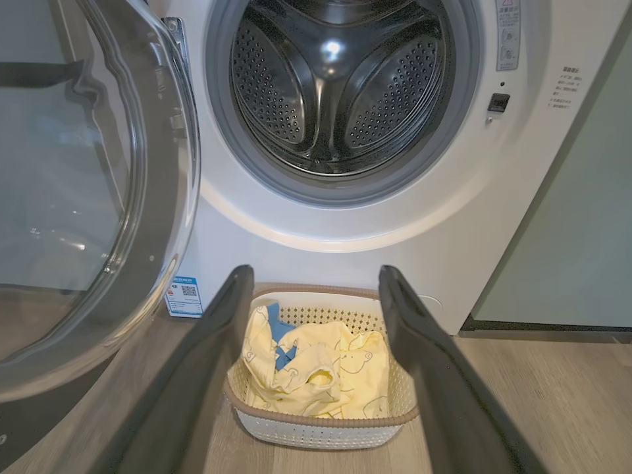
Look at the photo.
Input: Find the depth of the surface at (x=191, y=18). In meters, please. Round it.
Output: 0.35
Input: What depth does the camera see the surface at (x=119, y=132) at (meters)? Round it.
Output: 0.30
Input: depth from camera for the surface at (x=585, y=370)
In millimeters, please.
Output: 663
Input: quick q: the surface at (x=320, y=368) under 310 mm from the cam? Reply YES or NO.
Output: NO
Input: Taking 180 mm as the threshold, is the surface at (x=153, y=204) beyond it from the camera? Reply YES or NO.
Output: YES
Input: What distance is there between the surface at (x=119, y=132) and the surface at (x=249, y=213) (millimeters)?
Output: 240
